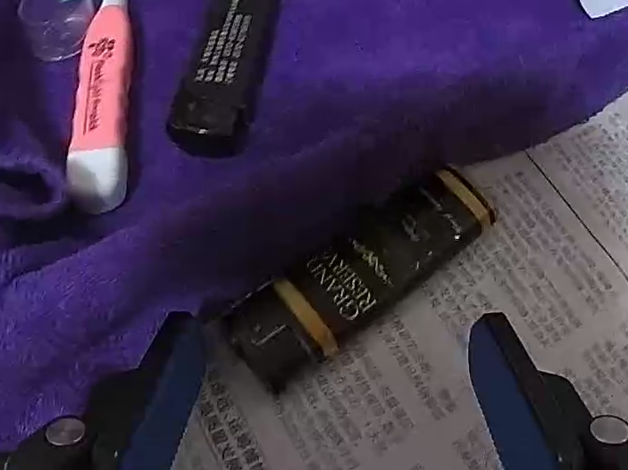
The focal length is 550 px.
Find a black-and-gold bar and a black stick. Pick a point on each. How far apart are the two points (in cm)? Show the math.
Black-and-gold bar: at (364, 269), depth ≈ 13.3 cm
Black stick: at (226, 64), depth ≈ 15.9 cm
Offset across the image ≈ 6.9 cm
Depth offset = 15.9 - 13.3 = 2.6 cm
Straight-line distance = √(offset across the image² + depth offset²) = √(6.9² + 2.6²) = 7.4 cm
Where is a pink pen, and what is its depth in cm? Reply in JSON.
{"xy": [101, 100], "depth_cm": 14.8}
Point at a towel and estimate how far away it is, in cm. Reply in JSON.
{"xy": [391, 28], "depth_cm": 19.0}
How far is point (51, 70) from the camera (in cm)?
16.8
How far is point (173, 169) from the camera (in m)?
0.150
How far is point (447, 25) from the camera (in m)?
0.194
